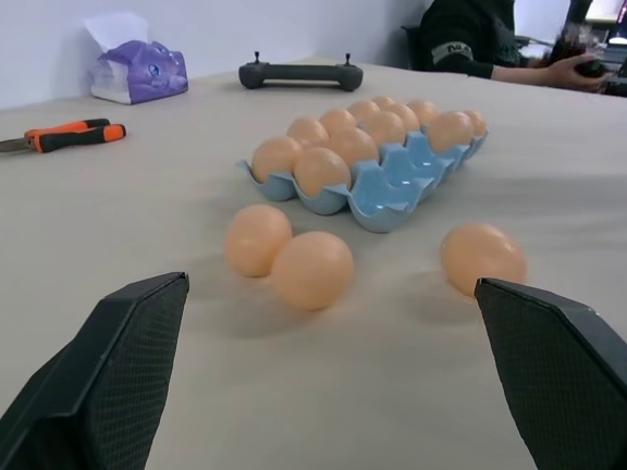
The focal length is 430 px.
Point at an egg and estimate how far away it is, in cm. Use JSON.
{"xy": [319, 169], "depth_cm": 30.2}
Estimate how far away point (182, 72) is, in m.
0.686
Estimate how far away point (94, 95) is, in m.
0.678
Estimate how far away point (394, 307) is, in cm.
22.7
